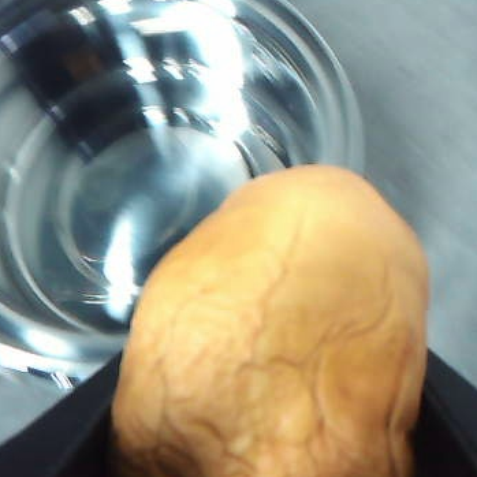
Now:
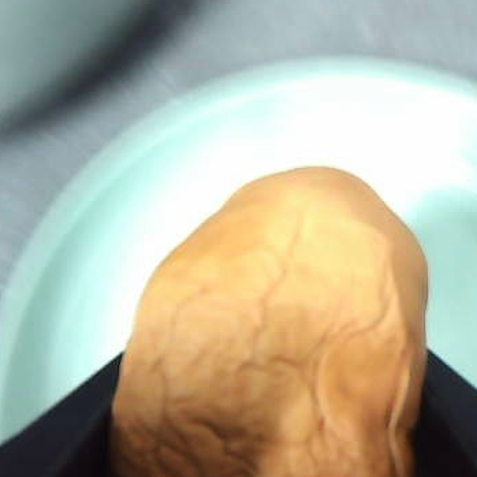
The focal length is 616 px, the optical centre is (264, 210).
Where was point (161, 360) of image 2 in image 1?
moved
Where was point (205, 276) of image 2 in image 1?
moved
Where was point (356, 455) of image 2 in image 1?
moved
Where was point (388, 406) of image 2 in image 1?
moved
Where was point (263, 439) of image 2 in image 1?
moved
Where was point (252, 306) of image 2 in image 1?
moved
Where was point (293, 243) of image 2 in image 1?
moved
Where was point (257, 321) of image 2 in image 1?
moved
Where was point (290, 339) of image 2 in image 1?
moved
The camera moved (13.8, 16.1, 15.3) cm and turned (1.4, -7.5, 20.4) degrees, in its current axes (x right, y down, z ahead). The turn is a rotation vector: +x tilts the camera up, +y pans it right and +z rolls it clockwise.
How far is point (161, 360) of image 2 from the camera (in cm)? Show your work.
Match in image 1: it moved, so can't triangulate
Depth by eye: about 8.5 cm
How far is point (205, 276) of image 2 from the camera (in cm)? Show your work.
Match in image 1: it moved, so can't triangulate
Depth by eye: about 8.8 cm
